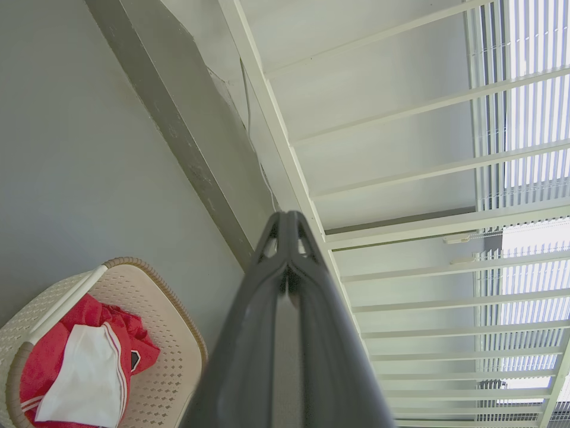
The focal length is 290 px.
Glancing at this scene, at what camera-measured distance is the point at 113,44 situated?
59.3cm

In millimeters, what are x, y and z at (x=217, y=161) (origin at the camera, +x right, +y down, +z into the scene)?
(-189, -146, 792)

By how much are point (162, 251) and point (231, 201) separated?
0.811 feet

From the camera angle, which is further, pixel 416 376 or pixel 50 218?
pixel 416 376

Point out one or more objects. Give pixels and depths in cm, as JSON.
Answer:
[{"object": "basket", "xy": [158, 310], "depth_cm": 47.5}]

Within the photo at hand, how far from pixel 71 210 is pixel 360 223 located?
37.84 inches

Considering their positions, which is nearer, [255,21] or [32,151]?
[32,151]

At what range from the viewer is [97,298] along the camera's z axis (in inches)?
17.89

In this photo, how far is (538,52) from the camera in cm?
69.3

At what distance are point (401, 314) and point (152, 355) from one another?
40.46 inches

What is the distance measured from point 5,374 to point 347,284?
1081mm

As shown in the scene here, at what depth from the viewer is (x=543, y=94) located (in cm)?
71.6

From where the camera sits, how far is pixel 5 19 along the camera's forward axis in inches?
15.94

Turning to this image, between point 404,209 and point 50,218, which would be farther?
point 404,209

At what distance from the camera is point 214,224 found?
0.850 meters

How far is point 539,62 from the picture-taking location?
0.700 m

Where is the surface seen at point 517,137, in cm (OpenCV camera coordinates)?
(62.9, -20.7, 77.9)

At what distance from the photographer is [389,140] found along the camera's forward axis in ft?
3.207
